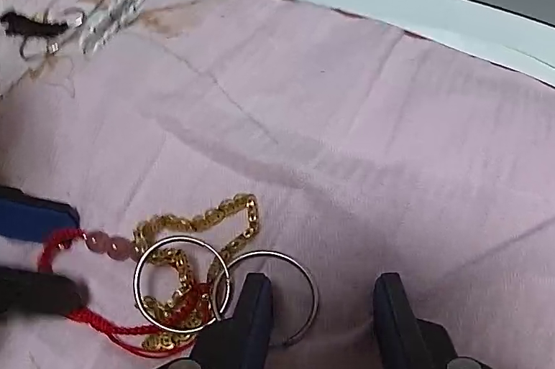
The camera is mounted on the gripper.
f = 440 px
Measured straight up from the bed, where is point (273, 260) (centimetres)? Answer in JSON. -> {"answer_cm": 0.0}
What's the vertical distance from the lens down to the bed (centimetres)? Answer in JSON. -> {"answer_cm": 11.7}
